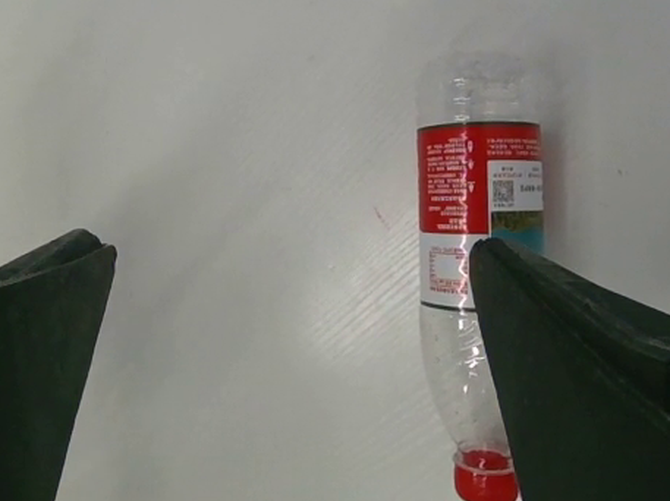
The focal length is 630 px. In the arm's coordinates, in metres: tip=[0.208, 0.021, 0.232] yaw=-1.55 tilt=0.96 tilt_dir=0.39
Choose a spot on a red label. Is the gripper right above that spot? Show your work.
Red label: at (456, 148)
Spot straight below the gripper: (457, 209)
Gap right in the picture ~ -0.001 m
Gap up in the picture ~ 0.029 m
Picture right, in the arm's axes = (cos(yaw), sin(yaw)) = (cos(-1.55), sin(-1.55)) = (0.021, -1.000)
Picture up, in the arm's axes = (-sin(yaw), cos(yaw)) = (1.000, 0.021)
Move = gap right * picture right + gap up * picture up = -0.001 * (0.021, -1.000) + 0.029 * (1.000, 0.021) = (0.029, 0.002) m
Target = tip + move = (0.208, 0.021) + (0.029, 0.002) = (0.237, 0.023) m
Distance to move = sqrt(0.029**2 + 0.002**2) = 0.029 m
Lined up (within 0.02 m)? 0.029 >= 0.02, so no
